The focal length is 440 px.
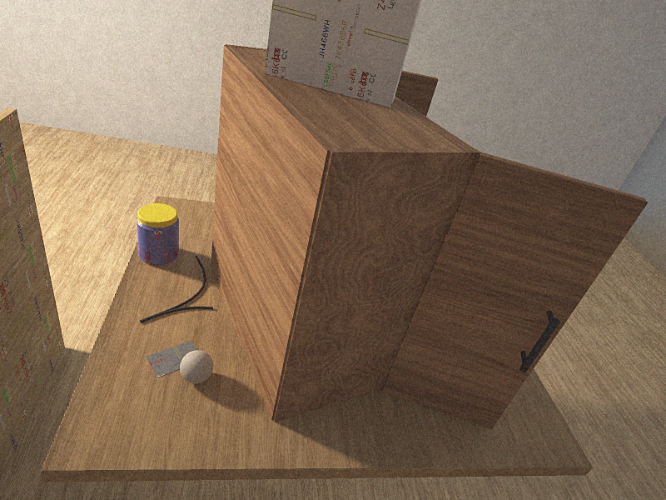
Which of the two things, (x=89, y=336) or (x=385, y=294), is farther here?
(x=89, y=336)

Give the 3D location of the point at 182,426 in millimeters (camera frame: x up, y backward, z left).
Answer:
(-285, -713, 243)

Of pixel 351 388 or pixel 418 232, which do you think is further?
pixel 351 388

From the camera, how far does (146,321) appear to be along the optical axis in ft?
2.870

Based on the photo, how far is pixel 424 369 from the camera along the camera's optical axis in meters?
0.789

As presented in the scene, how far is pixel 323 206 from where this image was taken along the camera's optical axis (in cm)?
51.6

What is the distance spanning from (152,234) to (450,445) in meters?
0.734

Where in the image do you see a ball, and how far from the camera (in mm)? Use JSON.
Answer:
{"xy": [196, 367], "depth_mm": 751}

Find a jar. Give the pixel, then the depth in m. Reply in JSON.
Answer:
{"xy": [157, 233], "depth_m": 0.962}

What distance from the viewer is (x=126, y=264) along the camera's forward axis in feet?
6.501

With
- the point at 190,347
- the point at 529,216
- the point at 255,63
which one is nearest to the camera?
the point at 529,216

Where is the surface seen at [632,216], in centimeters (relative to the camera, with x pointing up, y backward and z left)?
(4.3, -56.8, -38.5)

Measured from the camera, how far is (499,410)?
79.8cm

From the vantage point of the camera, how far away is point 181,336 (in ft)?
2.830

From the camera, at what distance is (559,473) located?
0.808 metres

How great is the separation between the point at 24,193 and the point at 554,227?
4.138 ft

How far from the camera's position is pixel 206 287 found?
987mm

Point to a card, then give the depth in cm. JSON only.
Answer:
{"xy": [170, 358], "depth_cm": 81.3}

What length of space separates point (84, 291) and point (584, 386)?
7.123ft

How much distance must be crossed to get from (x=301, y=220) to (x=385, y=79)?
25.7 centimetres
